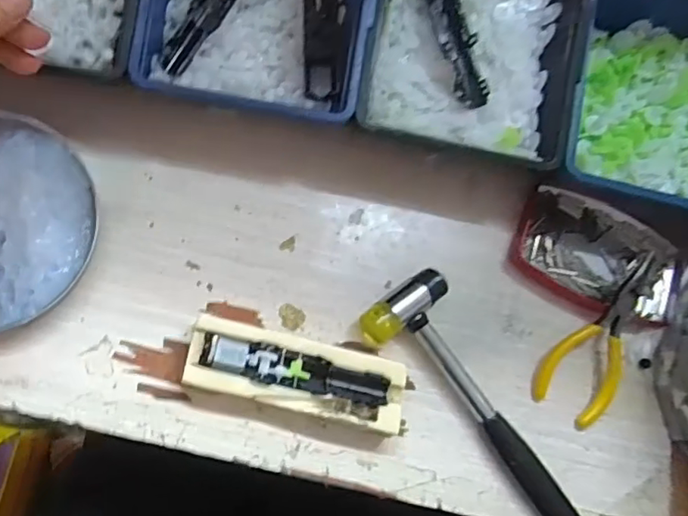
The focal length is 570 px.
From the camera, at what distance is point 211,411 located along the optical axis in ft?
1.169

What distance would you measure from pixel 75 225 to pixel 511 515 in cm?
34.0

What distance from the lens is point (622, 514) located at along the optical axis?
422mm

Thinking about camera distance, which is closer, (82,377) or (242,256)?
(82,377)

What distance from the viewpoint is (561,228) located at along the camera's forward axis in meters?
0.466

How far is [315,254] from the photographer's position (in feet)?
1.332

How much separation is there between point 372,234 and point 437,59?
0.420 feet

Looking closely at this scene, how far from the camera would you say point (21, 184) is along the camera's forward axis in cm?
33.4

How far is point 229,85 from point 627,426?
1.177 ft

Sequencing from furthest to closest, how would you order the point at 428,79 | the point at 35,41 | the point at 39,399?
the point at 428,79 > the point at 39,399 > the point at 35,41

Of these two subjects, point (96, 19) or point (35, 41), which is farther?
point (96, 19)

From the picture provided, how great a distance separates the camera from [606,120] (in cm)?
47.1

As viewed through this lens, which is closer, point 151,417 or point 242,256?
point 151,417

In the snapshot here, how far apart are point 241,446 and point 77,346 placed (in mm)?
123

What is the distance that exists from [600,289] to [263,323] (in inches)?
9.78

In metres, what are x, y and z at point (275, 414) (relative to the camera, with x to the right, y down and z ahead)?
(-0.047, 0.102, 0.370)

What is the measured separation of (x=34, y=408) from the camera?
321 mm

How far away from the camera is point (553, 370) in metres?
0.430

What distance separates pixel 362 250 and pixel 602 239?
0.188 meters

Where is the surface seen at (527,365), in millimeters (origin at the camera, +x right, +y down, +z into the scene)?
(121, 76, 431)

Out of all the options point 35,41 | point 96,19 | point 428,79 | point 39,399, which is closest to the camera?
point 35,41

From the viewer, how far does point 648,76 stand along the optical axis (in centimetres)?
48.5

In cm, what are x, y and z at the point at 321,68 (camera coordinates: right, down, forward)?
(-1.9, -12.5, 38.8)
